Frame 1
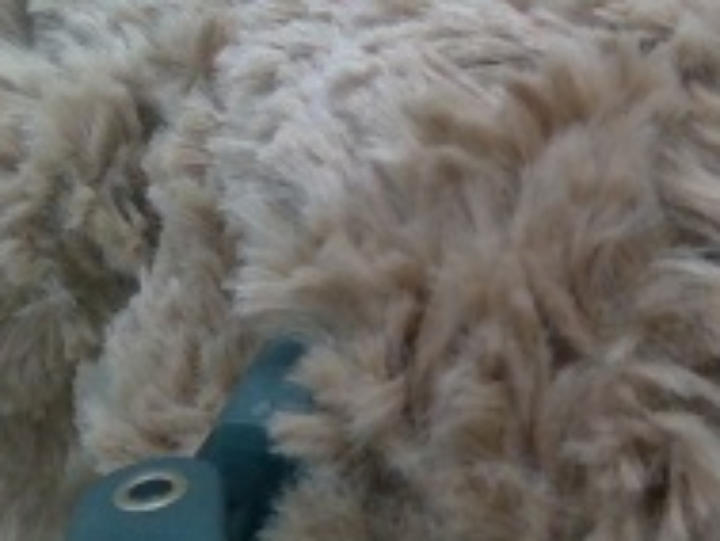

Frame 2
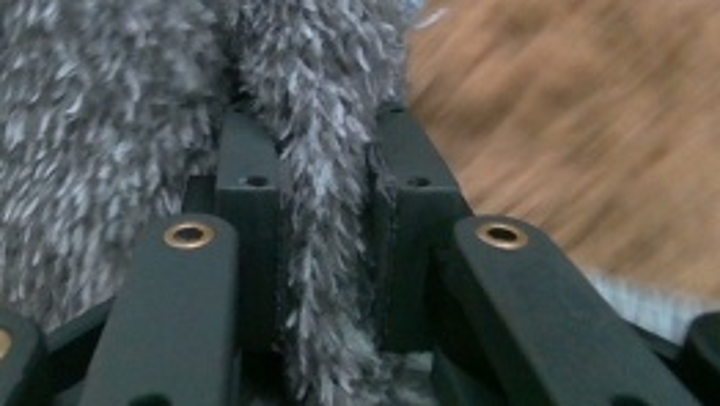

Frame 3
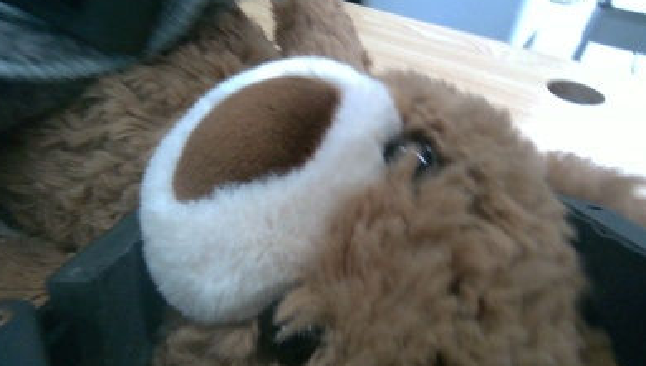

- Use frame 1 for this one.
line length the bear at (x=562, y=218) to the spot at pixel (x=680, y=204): 11 millimetres
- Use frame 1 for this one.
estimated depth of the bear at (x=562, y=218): 71 millimetres
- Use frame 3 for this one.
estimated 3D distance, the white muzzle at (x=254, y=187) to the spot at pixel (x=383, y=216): 29 millimetres
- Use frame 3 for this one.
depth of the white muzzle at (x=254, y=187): 80 millimetres
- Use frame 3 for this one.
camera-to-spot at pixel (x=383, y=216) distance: 69 millimetres
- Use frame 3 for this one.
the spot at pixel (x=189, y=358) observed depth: 67 millimetres
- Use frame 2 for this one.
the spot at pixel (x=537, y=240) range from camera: 80 millimetres
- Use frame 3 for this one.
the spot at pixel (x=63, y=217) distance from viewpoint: 122 millimetres
